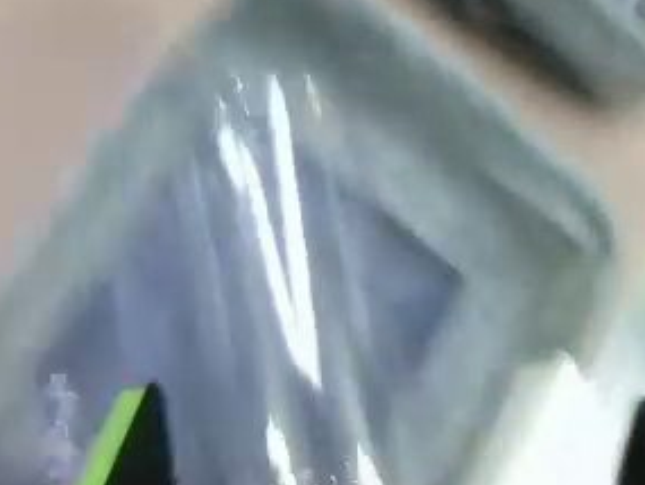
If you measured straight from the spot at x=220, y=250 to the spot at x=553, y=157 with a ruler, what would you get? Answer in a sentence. The segment joining the spot at x=220, y=250 and the spot at x=553, y=157 has a length of 6.2 inches.
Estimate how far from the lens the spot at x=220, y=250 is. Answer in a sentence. Seen from the camera, the spot at x=220, y=250 lies at a depth of 15.1 inches.
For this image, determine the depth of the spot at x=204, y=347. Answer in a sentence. From where the picture was taken, the spot at x=204, y=347 is about 14.7 inches away.
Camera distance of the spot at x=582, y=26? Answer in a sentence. From where the picture was taken, the spot at x=582, y=26 is about 15.6 inches away.
